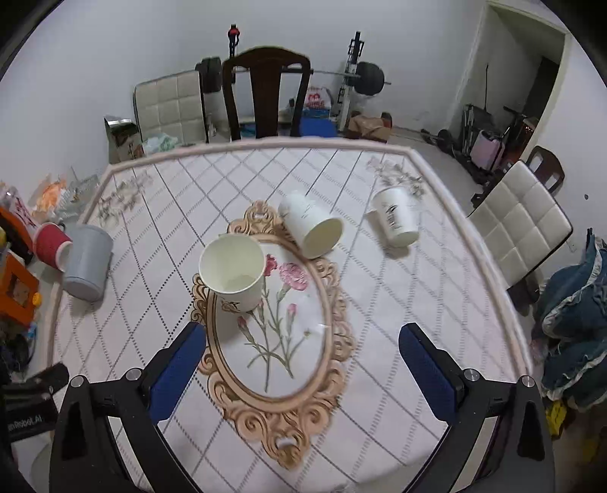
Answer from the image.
Checking the point at [432, 118] against the point at [261, 128], the one with less depth is the point at [261, 128].
Checking the point at [205, 216] against the point at [294, 360], the one with less depth is the point at [294, 360].
Checking the point at [474, 134] against the point at [432, 143], the one with less depth is the point at [474, 134].
As the crow flies, the point at [432, 143] to the point at [466, 314] is 289.6 centimeters.
The point at [466, 314] sits 31.7 centimeters from the camera.
